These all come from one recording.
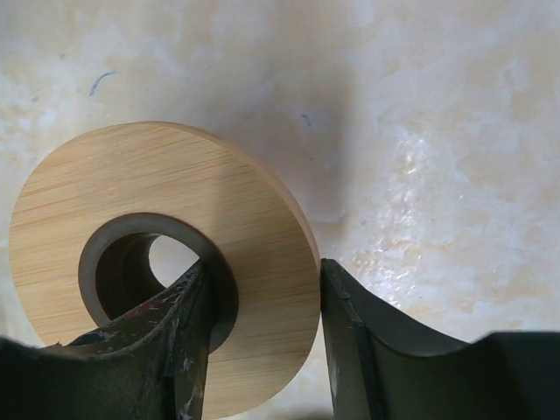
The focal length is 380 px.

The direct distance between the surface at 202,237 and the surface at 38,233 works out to 6.3 cm.
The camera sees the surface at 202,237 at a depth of 12.4 cm.
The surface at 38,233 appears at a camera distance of 13.5 cm.
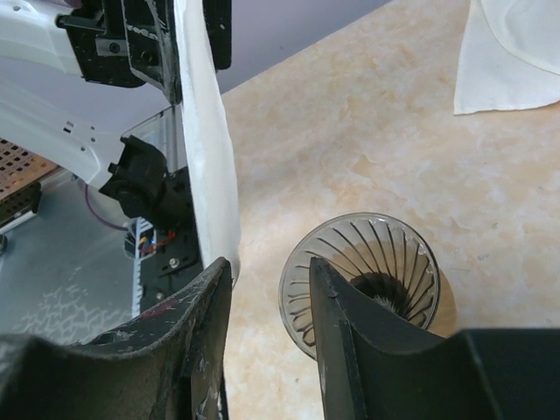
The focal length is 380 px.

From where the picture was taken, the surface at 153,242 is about 59.5 cm away.
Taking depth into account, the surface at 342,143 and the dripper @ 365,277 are 27.9 cm apart.
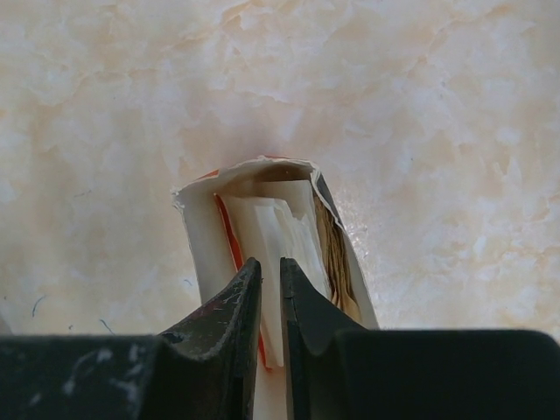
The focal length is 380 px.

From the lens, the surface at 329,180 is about 26.4 cm away.
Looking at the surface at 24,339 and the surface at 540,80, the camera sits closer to the surface at 24,339.
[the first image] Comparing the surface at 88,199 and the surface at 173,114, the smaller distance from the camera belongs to the surface at 88,199.
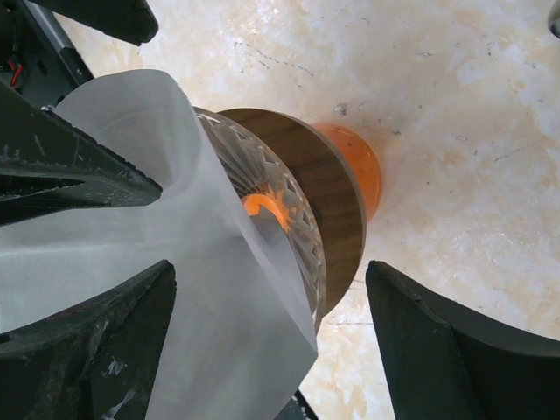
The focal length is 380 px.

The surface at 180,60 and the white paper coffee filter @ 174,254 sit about 23.6 cm from each other.
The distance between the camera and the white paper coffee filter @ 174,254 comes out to 12.7 cm.
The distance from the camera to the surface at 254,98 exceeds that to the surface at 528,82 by 6.2 cm.
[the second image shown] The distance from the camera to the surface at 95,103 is 76.7 cm.
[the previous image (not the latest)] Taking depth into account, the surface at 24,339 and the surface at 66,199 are 25.9 cm apart.
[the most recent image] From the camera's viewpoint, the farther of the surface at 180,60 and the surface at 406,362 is the surface at 180,60.
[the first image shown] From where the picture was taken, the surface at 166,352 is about 7.7 cm away.
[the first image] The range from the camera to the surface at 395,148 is 18.4 cm.
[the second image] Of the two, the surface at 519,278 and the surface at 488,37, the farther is the surface at 488,37.
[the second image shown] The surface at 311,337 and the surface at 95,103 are 71.5 cm apart.
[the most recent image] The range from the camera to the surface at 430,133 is 26.0 cm.
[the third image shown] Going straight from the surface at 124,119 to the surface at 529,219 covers 29.6 cm.
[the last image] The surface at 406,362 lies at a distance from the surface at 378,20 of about 23.2 cm.
